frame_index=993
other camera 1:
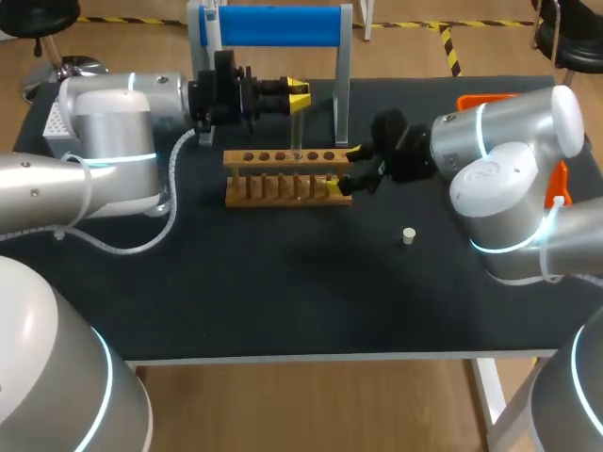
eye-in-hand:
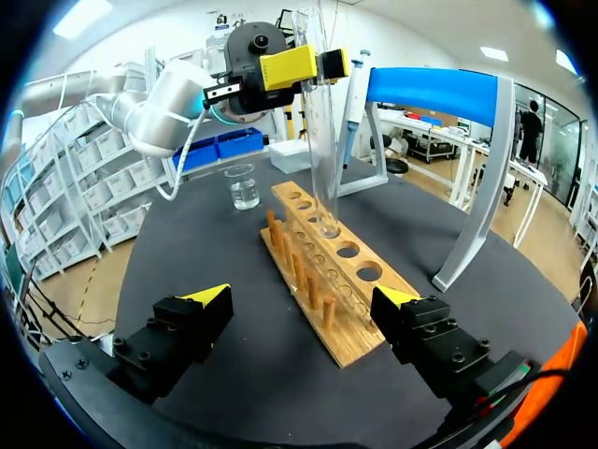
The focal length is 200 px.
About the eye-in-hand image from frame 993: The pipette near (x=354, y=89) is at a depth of 27.4 centimetres.
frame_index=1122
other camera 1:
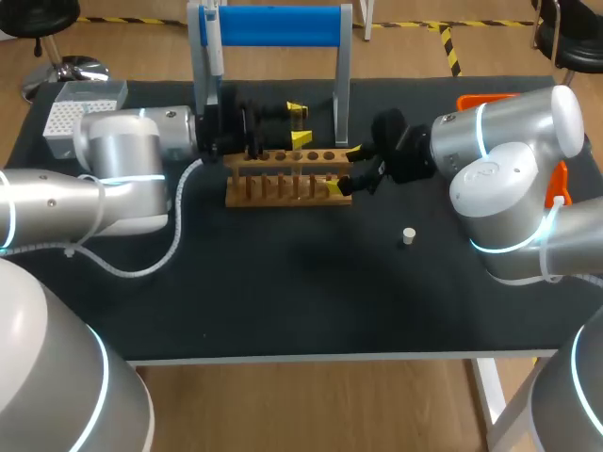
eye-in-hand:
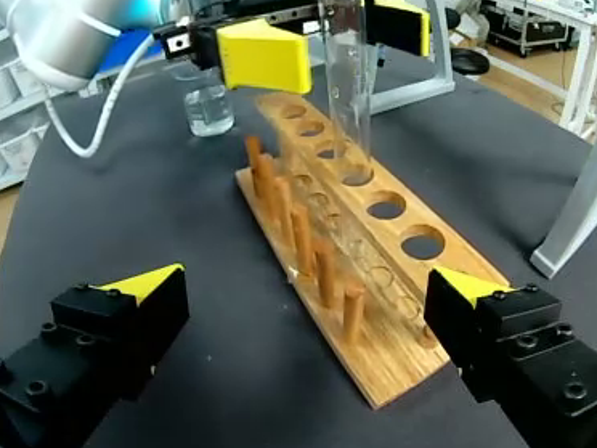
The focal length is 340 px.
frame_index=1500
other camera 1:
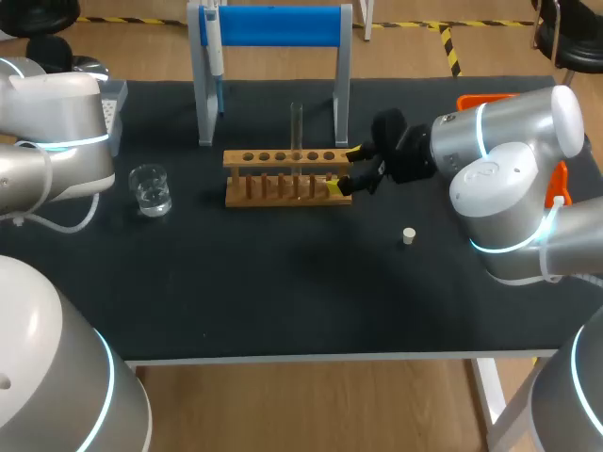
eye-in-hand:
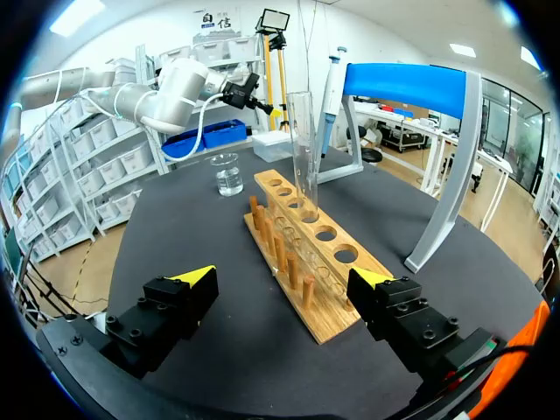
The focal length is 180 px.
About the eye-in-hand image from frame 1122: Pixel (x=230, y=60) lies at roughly 13.2 centimetres from the camera.
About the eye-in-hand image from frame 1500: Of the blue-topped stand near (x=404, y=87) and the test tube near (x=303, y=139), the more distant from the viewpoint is the blue-topped stand.
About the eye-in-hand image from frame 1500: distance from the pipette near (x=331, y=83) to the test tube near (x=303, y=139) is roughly 22.6 centimetres
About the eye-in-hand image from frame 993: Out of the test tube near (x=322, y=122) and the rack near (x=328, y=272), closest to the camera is the test tube.
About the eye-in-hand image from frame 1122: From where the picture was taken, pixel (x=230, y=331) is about 22.4 centimetres away.
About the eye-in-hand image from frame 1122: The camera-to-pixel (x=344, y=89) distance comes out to 14.6 centimetres.
